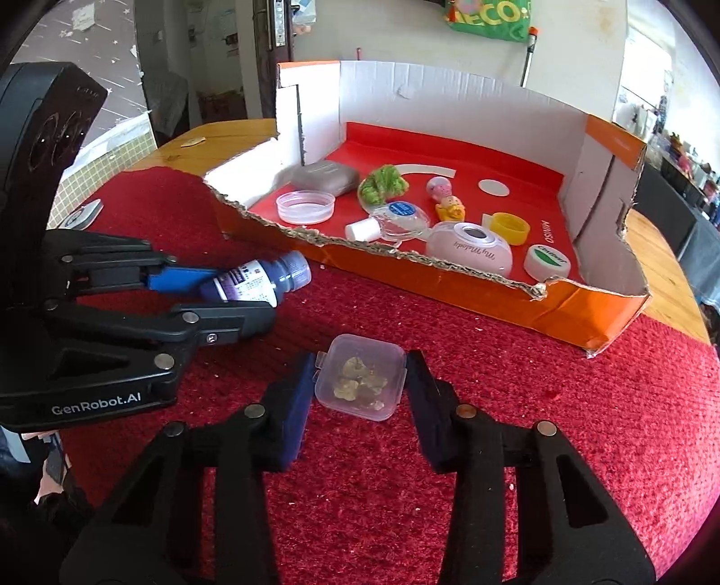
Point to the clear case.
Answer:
[362,382]

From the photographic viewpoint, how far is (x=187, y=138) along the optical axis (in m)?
0.438

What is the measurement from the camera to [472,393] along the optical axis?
11.4cm

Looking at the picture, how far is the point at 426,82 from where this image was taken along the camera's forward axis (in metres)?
0.226

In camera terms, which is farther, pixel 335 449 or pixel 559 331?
pixel 559 331

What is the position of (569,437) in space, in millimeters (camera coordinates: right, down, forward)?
(104, 74, 91)

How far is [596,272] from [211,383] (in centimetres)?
24.8

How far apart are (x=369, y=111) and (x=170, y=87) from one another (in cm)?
214.1

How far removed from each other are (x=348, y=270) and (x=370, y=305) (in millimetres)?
26

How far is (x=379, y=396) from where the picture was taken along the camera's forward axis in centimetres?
10.4

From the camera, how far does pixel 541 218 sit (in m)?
0.207

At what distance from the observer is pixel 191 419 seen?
0.104 m

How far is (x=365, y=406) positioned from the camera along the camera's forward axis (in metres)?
0.103

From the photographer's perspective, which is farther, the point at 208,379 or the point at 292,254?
the point at 292,254

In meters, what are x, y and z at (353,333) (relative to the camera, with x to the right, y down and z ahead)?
(-0.002, 0.023, 0.137)

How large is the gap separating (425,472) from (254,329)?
3.96 inches

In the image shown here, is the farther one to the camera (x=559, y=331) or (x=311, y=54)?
(x=311, y=54)

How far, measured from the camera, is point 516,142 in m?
0.226
